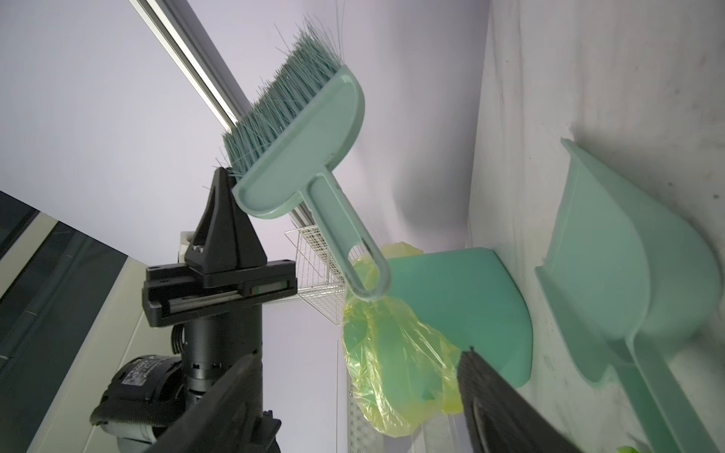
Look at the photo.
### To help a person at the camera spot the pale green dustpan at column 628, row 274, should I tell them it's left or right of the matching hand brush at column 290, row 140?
right

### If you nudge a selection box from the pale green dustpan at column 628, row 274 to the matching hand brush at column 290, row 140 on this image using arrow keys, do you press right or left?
left

